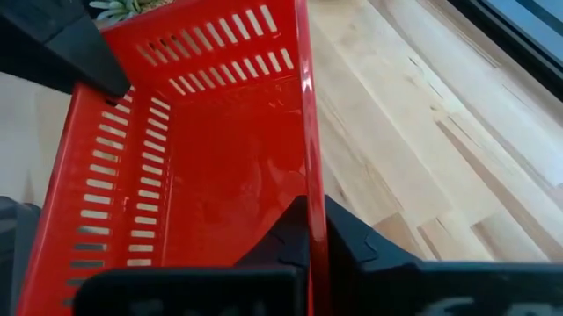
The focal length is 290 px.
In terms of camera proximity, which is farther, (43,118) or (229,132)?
(43,118)

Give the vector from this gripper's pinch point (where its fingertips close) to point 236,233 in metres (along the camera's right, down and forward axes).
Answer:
(-0.040, 0.025, 0.057)

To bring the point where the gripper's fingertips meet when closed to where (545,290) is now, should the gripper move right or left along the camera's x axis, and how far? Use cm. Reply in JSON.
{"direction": "right", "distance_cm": 2.2}

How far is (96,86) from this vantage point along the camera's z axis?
152 mm

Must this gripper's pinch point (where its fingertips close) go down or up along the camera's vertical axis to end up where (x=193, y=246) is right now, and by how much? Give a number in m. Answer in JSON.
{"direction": "down", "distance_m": 0.034}

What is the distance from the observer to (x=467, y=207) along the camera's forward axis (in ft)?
0.944

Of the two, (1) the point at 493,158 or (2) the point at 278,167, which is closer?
(2) the point at 278,167

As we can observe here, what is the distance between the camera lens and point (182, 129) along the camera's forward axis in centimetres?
19.8

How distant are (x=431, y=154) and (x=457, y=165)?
29 millimetres

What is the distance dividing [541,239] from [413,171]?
129 mm

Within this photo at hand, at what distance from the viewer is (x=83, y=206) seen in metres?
0.141

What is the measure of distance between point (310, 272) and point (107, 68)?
5.94 inches

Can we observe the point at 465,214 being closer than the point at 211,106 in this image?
No

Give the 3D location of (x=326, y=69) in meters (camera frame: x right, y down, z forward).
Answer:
(0.053, -0.117, 0.373)

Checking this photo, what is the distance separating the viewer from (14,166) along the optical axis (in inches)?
13.73

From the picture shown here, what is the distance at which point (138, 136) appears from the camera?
177 millimetres

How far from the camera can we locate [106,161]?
15.6 cm

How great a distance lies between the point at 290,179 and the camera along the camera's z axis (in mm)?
167

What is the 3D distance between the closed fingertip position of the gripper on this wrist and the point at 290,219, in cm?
2.8

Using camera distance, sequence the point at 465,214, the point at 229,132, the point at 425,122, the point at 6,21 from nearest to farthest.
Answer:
the point at 6,21
the point at 229,132
the point at 465,214
the point at 425,122

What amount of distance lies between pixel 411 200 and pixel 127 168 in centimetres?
26.0

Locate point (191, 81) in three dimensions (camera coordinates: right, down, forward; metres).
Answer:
(-0.063, -0.052, 0.189)

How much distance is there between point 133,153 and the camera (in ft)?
0.564

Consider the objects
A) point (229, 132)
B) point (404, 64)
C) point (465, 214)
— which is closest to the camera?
point (229, 132)

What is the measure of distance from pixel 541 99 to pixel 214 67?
1.236ft

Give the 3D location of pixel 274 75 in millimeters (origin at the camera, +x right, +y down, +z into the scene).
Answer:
(-8, -55, 187)

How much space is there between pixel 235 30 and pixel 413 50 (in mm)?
300
